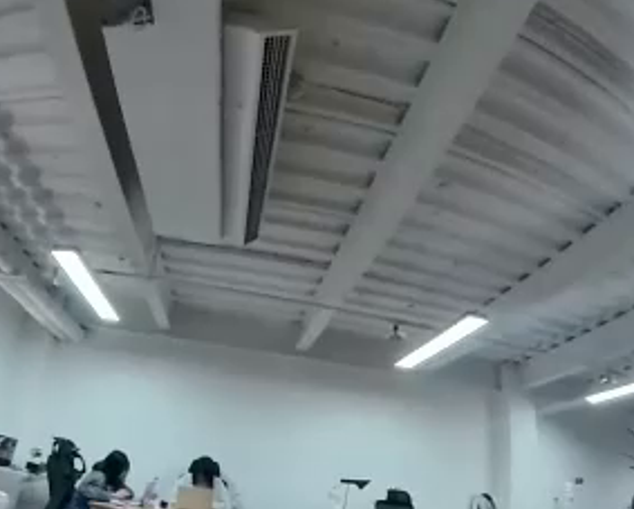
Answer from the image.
(1) Can you measure point [287, 451] to point [440, 380]? In metres, please.
Solution: 2.15
(2) Can you measure point [236, 250] to point [155, 411]? In metres, please.
Solution: 1.95
(3) Can you measure point [169, 110] to point [191, 171]? In metres, please.
Solution: 0.37
(4) How do point [169, 110] and point [236, 250] compare, which is closer to the camera?
Solution: point [169, 110]
(5) Tell me the distance from the viewpoint to point [155, 411]. In metres, please.
Solution: 2.97
(6) What's the distance to point [440, 380] from the camera position? In metres, please.
Solution: 4.10
(7) Give the depth of point [191, 171] relative to the camera. In metres, please.
Solution: 1.73
(8) I'd like the distance from the camera to point [287, 451]. In metres, please.
Solution: 3.14
